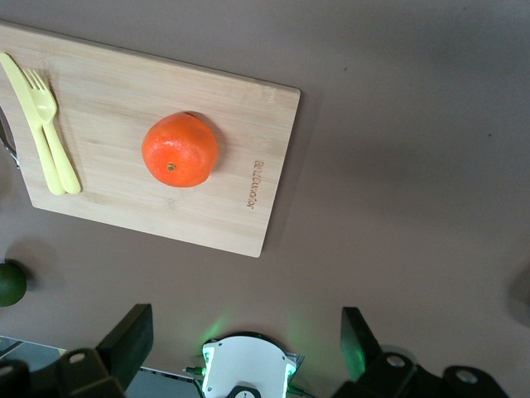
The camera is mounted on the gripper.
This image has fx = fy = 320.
the orange at column 179, row 147 est. width ... 7.1 cm.
